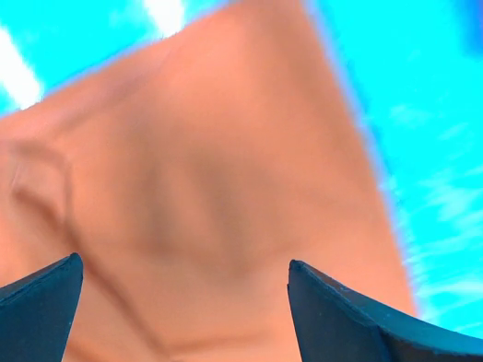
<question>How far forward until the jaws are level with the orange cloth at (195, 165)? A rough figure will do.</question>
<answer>10 cm</answer>
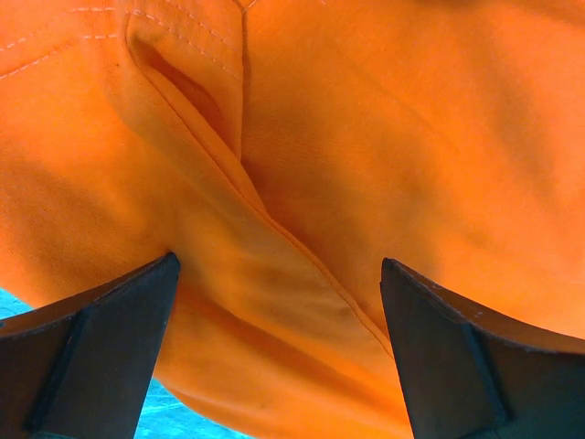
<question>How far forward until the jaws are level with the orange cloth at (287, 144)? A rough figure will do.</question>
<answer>2 cm</answer>
